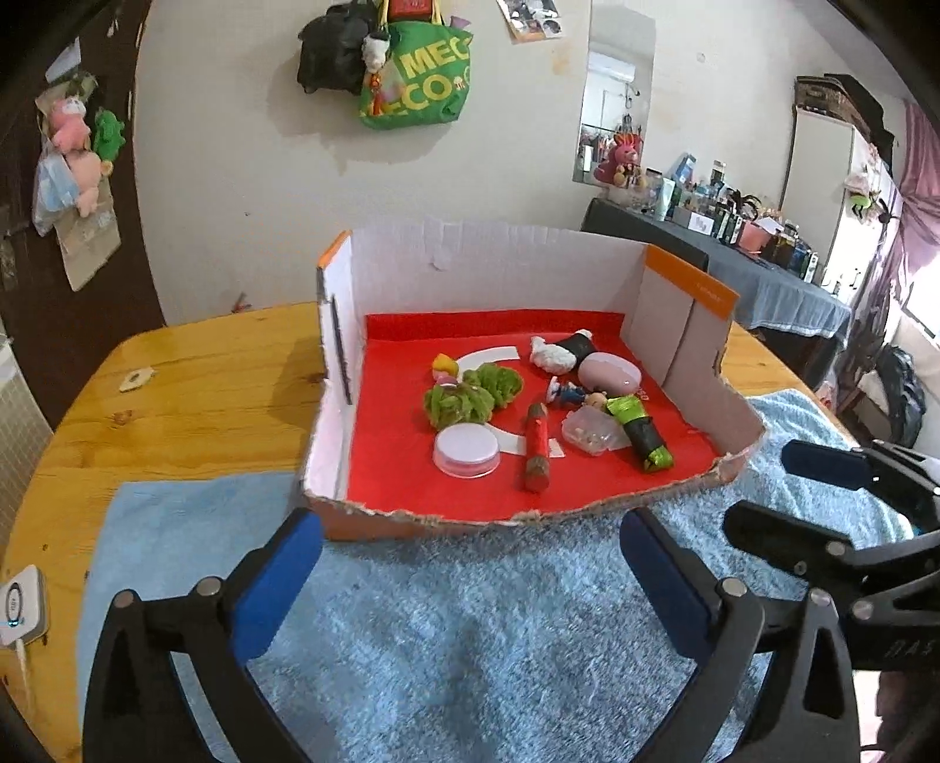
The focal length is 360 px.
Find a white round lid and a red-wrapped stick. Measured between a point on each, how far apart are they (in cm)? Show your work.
White round lid: pixel (462, 444), depth: about 21.2 cm
Red-wrapped stick: pixel (536, 422), depth: about 22.8 cm
Gap in the image plane: about 4.9 cm
Depth gap = 22.8 - 21.2 = 1.6 cm
Straight-line distance = sqrt(gap in the image plane^2 + depth gap^2) = sqrt(4.9^2 + 1.6^2) = 5.2 cm
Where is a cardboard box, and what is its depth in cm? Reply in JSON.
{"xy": [399, 274], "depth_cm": 28.6}
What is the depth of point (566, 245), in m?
0.29
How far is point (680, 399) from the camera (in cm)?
27.3
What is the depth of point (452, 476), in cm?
20.8
